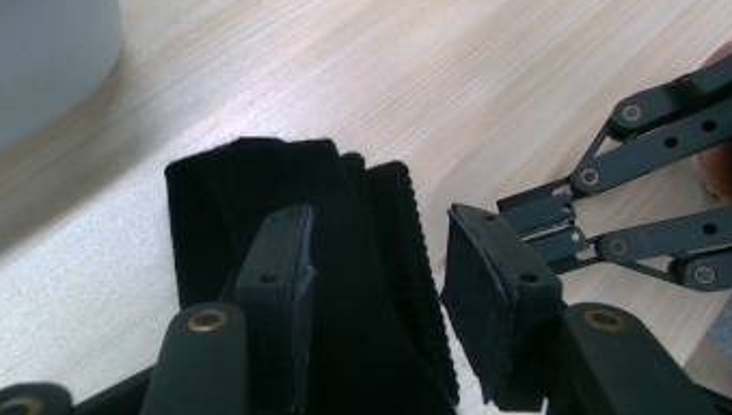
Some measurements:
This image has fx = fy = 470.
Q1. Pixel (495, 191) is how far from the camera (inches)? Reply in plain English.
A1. Depth: 7.6 inches.

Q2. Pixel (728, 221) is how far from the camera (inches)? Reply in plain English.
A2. Depth: 5.4 inches.

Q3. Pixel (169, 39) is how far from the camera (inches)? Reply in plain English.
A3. Depth: 6.3 inches.

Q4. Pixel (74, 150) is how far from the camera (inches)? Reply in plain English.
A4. Depth: 5.6 inches.

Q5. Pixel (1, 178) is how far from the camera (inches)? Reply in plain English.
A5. Depth: 5.2 inches.

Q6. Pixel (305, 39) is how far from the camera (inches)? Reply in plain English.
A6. Depth: 7.0 inches.

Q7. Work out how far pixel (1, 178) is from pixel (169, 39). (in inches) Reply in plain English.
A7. approx 2.8 inches

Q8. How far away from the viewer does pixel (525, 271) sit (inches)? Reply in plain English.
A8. It's 3.1 inches away.

